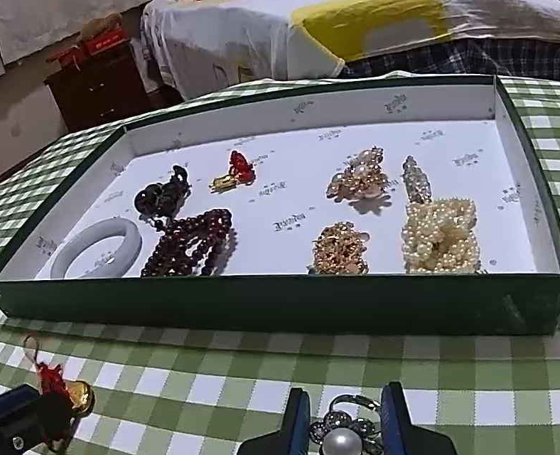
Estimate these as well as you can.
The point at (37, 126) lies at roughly 2.210 m from the camera.
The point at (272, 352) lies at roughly 0.175 m from the camera.
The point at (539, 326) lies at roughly 0.140 m from the camera.
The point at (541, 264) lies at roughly 0.163 m from the camera.
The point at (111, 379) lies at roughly 0.186 m from the camera.
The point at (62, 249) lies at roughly 0.277 m from the camera.
